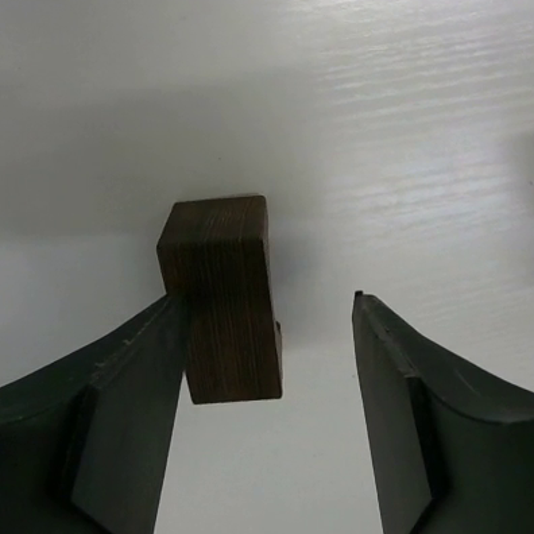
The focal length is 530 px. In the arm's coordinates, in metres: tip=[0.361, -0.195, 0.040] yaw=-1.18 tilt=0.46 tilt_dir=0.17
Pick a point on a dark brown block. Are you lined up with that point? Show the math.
Dark brown block: at (212, 248)
Going straight down, the gripper lands at: (267, 304)
Error right in the picture ~ -0.013 m
Error up in the picture ~ 0.018 m
Picture right, in the arm's axes = (cos(yaw), sin(yaw)) = (cos(-1.18), sin(-1.18)) = (0.381, -0.925)
Picture up, in the arm's axes = (-sin(yaw), cos(yaw)) = (0.925, 0.381)
Move = error right * picture right + error up * picture up = -0.013 * (0.381, -0.925) + 0.018 * (0.925, 0.381) = (0.012, 0.019) m
Target = tip + move = (0.361, -0.195) + (0.012, 0.019) = (0.373, -0.176) m
Distance to move = sqrt(0.012**2 + 0.019**2) = 0.022 m
Lined up (within 0.02 m)? 0.022 >= 0.02, so no
